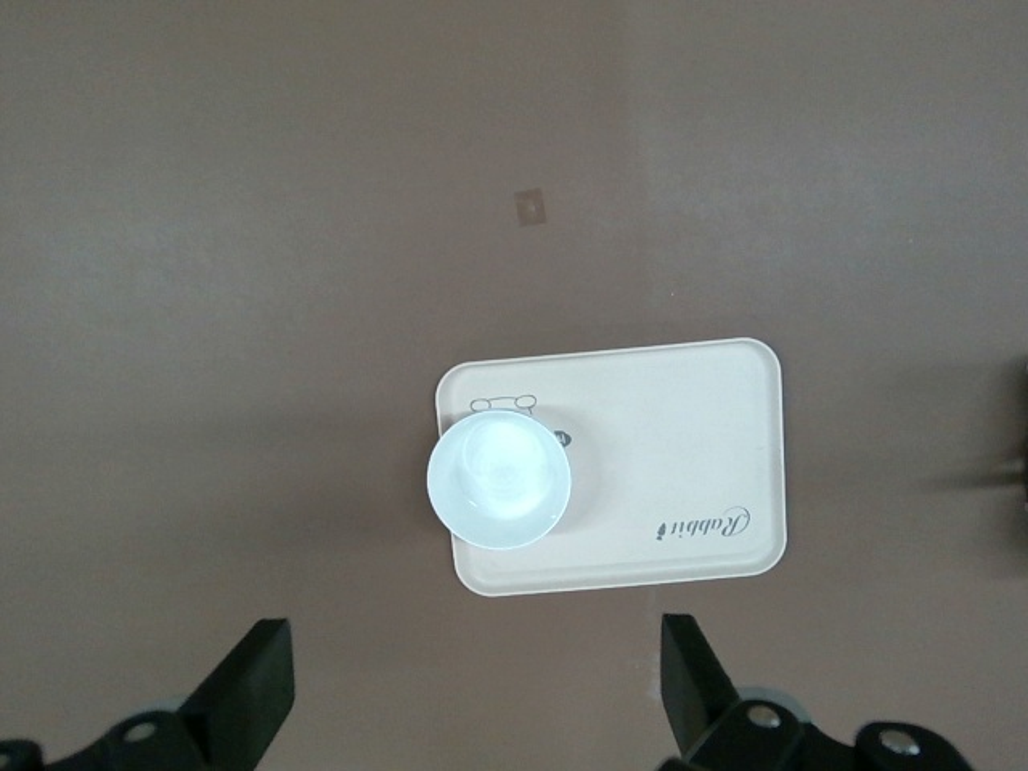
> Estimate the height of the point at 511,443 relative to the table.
0.7in
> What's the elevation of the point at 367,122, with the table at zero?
0.0in
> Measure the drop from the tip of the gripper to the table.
15.7in
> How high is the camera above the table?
21.8in
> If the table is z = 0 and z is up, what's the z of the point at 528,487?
0.7in
